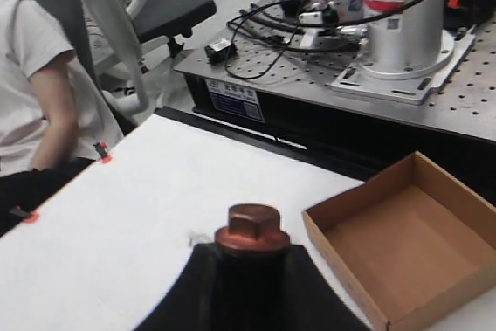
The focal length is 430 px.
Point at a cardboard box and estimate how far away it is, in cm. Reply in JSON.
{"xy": [412, 243], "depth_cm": 44.7}
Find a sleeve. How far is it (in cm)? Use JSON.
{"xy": [37, 40], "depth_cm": 96.9}
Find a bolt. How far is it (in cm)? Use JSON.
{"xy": [253, 231], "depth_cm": 10.5}
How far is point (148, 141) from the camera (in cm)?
72.7
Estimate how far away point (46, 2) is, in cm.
106.7
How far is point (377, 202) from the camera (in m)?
0.49
